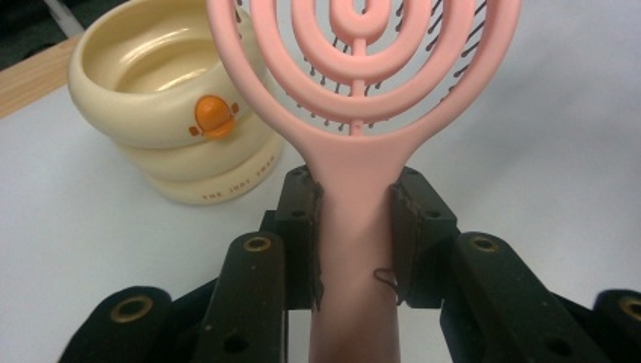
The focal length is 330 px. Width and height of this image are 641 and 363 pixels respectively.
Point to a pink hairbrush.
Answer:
(362,91)

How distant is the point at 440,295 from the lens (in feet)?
0.26

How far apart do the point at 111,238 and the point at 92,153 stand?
0.08 metres

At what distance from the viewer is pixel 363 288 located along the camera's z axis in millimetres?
86

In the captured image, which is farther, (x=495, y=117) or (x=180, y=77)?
(x=495, y=117)

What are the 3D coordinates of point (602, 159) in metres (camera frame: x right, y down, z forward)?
(0.206, -0.016, 0.236)

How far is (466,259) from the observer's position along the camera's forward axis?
6.6cm

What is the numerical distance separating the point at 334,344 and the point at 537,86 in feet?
0.94

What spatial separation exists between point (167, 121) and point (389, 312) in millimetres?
125

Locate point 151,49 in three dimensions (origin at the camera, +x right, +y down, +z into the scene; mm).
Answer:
(-101, -80, 197)

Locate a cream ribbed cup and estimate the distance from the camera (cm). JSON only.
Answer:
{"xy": [164, 114], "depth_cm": 14.7}

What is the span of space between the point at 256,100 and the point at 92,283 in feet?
0.64

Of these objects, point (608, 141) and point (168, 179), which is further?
point (608, 141)

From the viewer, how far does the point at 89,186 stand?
238 millimetres

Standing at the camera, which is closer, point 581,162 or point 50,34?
point 581,162

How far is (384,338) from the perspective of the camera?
0.09 meters

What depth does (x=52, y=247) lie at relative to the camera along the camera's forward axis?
0.707ft

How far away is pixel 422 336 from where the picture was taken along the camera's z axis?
0.600ft

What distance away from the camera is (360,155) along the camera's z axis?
0.08 metres
